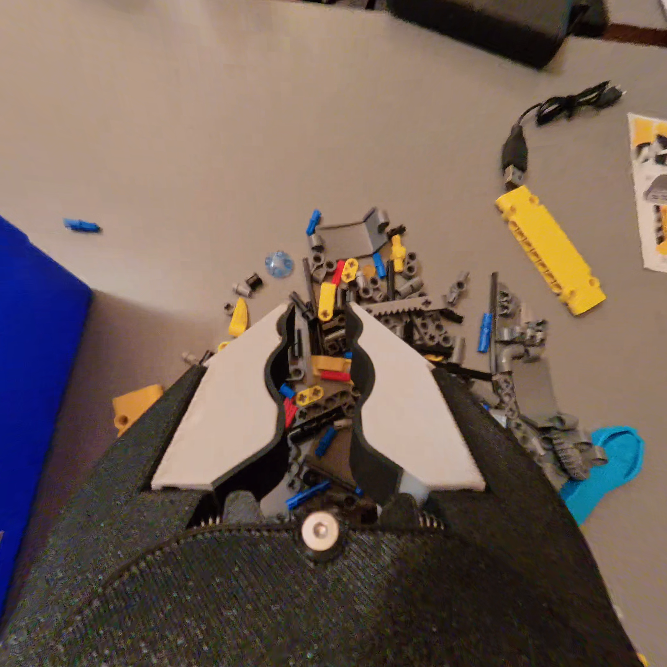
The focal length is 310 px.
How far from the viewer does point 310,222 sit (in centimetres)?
18.8

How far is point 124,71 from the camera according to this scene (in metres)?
0.203

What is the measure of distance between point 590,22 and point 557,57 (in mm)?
55

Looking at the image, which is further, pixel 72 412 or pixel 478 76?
pixel 478 76

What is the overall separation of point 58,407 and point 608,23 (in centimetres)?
48.1

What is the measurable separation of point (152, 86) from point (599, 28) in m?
0.357

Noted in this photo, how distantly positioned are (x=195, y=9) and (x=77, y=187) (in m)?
0.159

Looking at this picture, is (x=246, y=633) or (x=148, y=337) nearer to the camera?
(x=246, y=633)

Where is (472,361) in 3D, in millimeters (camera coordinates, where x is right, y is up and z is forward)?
(83, -17, 185)

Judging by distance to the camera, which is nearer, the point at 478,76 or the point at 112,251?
the point at 112,251

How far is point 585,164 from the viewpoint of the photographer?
0.746 ft

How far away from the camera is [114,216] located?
7.09 inches

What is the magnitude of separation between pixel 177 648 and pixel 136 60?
0.300 meters

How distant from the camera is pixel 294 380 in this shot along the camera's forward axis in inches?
6.47

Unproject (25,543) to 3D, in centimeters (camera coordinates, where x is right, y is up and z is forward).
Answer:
(-14.5, -9.9, 14.0)

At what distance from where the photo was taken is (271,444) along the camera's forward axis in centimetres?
7.0

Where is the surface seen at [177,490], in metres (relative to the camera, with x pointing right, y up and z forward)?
(-0.032, -0.032, 0.062)

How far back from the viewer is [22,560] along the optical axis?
0.139 meters

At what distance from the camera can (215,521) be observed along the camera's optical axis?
61 mm

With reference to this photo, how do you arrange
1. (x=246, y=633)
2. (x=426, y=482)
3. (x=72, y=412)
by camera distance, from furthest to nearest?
1. (x=72, y=412)
2. (x=426, y=482)
3. (x=246, y=633)

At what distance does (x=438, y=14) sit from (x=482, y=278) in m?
0.201

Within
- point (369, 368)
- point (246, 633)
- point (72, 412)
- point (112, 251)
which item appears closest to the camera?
point (246, 633)

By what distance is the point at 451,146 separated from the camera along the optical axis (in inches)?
8.60
